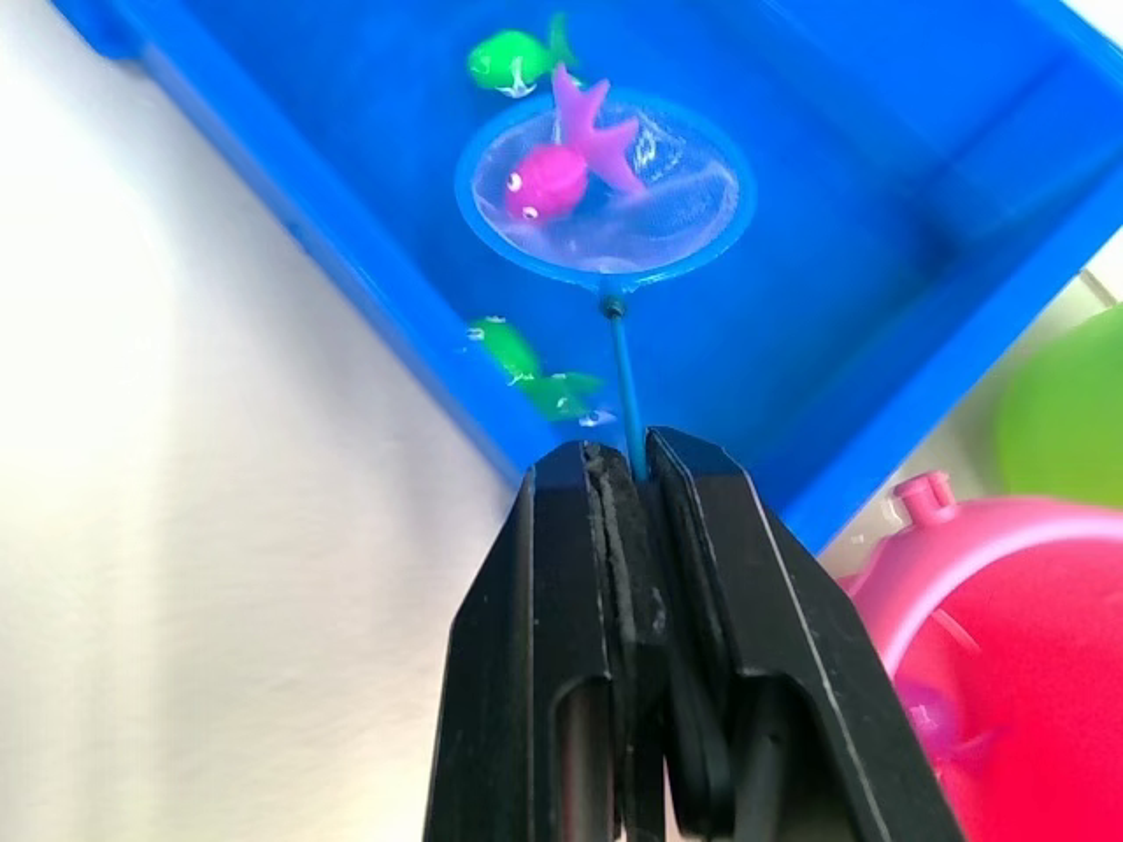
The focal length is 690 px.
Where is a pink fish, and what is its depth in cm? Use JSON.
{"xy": [565, 164], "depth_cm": 18.4}
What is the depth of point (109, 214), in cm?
21.5
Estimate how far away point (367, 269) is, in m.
0.161
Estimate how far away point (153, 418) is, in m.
0.198
